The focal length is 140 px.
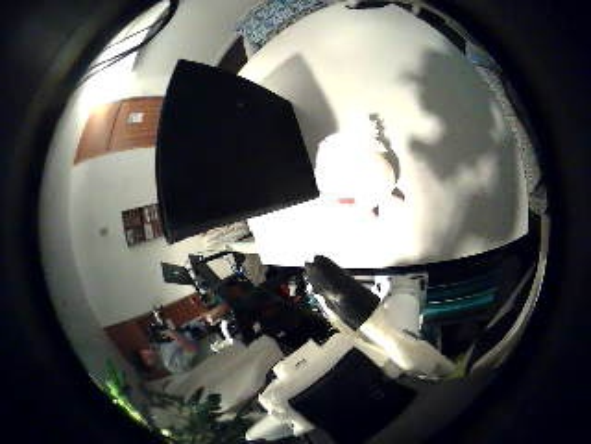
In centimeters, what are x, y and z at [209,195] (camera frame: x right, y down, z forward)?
(-8.6, -2.4, 13.0)

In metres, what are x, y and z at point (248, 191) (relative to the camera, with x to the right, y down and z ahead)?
(-0.056, -0.034, 0.169)

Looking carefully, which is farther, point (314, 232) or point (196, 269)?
point (196, 269)

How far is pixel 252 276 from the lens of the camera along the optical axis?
137.6cm

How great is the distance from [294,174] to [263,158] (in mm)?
71

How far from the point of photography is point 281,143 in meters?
0.238

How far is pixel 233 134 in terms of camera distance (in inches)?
6.37

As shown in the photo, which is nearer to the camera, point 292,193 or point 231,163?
point 231,163

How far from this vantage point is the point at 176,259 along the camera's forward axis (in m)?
1.803

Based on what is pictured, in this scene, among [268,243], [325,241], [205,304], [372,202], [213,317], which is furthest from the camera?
[205,304]

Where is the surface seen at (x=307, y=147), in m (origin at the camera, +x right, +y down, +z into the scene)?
(0.034, -0.167, 0.303)

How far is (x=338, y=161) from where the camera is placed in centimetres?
18.8

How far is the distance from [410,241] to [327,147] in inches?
8.93

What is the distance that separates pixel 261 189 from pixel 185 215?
10.2 centimetres

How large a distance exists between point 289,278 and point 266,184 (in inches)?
38.98

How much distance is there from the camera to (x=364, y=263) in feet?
0.898

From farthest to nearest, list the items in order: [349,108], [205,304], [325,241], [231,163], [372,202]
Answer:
1. [205,304]
2. [325,241]
3. [349,108]
4. [372,202]
5. [231,163]

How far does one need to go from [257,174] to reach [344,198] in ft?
0.412

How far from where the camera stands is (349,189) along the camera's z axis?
181 millimetres

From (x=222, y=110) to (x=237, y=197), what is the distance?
0.131 m

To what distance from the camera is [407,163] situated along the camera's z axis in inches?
7.45

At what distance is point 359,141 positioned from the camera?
174 mm

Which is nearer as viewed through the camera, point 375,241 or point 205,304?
point 375,241
